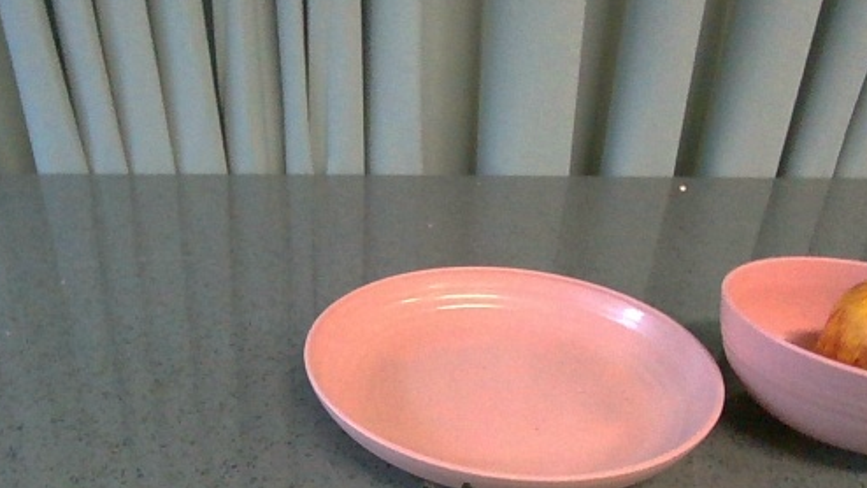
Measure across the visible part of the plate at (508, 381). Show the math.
Real size ≈ 18.0 cm
Edge pixels: (305, 357), (719, 409)
Size in the image = √((719 - 305)² + (409 - 357)²) = 417 px
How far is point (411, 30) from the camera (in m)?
0.644
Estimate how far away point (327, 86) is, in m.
0.668
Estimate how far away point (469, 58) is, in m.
0.689
